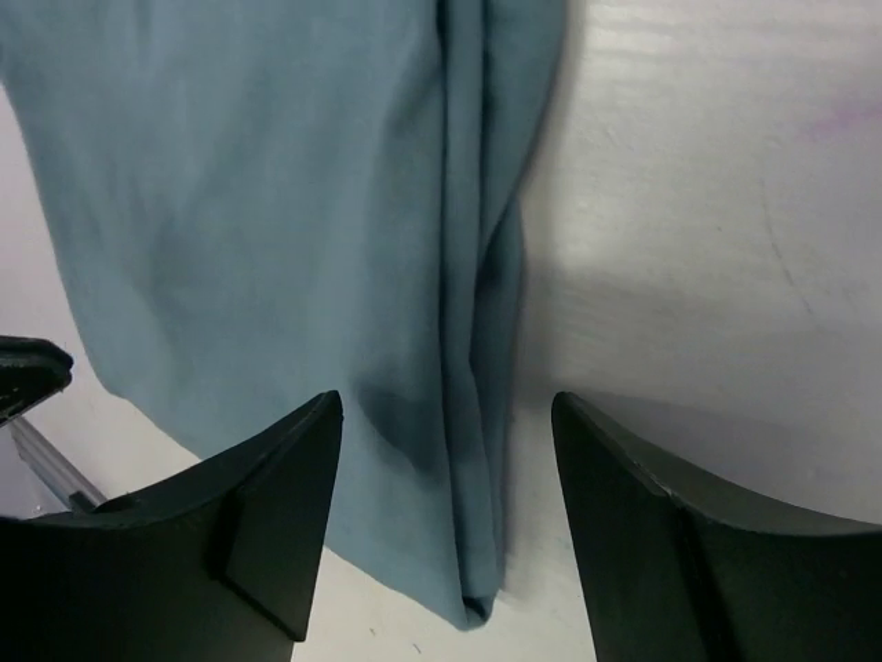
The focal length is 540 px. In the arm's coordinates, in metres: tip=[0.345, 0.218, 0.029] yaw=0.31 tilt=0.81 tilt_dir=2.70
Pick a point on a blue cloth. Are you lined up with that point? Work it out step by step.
Blue cloth: pixel (277, 179)
Spot straight below the gripper: (447, 404)
Gap right in the image ≈ -0.065 m
Gap up in the image ≈ 0.057 m
Image right, in the arm's axes = (cos(yaw), sin(yaw)) = (cos(0.31), sin(0.31)) = (0.952, 0.305)
Image up, in the arm's axes = (-sin(yaw), cos(yaw)) = (-0.305, 0.952)
Move = gap right * image right + gap up * image up = -0.065 * (0.952, 0.305) + 0.057 * (-0.305, 0.952) = (-0.079, 0.034) m
Goal = tip + move = (0.345, 0.218) + (-0.079, 0.034) = (0.266, 0.252) m
Distance to move = sqrt((-0.079)^2 + 0.034^2) = 0.086 m
Lined up (within 0.02 m)? 0.086 >= 0.02, so no
